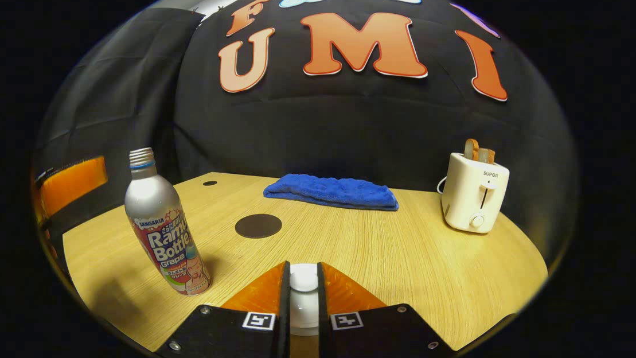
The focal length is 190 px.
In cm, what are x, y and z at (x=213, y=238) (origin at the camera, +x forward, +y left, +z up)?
(28.5, 19.2, -12.5)

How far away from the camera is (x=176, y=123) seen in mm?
798

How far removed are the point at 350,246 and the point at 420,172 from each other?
0.380 meters

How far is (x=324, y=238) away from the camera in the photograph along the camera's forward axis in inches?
12.20

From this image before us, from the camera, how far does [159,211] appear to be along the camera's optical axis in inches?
4.39

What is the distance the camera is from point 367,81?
459mm

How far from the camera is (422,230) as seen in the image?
32.0cm

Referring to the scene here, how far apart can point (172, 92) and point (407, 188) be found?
1.287 meters

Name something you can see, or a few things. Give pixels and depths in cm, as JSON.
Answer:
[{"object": "white lid", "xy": [304, 278], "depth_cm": 12.2}]

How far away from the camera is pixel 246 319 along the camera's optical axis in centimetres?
5.9

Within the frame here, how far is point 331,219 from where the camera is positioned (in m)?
0.384

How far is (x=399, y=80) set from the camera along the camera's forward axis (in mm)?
420

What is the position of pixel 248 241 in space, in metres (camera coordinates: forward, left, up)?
(0.287, 0.121, -0.125)

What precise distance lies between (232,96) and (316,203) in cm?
61.0

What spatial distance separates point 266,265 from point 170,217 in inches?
6.42

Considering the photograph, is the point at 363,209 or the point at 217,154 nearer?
the point at 363,209

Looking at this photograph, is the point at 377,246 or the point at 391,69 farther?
the point at 391,69

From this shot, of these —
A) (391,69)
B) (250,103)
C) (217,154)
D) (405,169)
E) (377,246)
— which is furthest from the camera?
(217,154)
